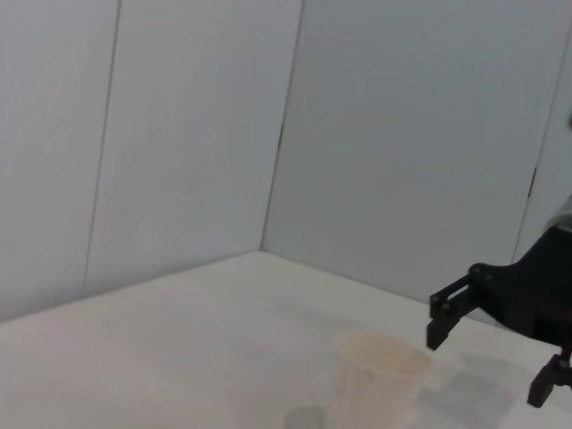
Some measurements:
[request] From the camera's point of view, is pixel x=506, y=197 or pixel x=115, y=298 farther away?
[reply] Pixel x=506, y=197.
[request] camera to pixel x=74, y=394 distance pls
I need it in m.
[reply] 0.402 m.
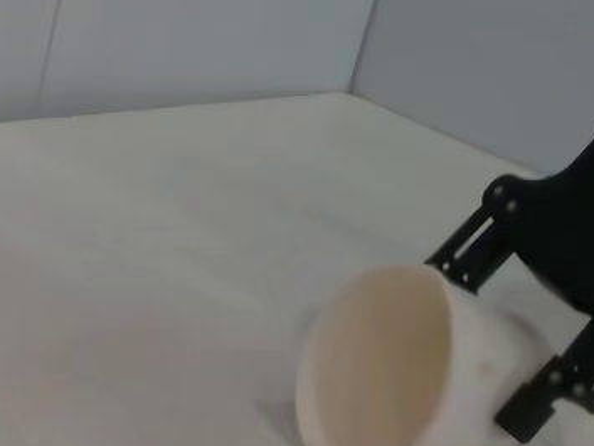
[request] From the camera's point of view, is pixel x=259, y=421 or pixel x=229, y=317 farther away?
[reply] Pixel x=229, y=317.
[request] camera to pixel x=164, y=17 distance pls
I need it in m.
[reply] 0.698 m.
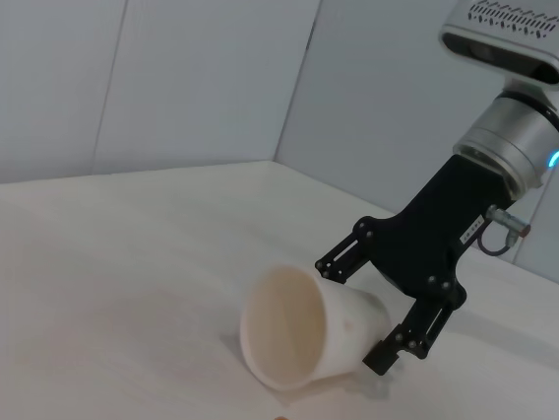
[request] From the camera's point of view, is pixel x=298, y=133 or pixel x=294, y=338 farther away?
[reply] Pixel x=298, y=133.
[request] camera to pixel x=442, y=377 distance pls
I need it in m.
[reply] 0.451 m.
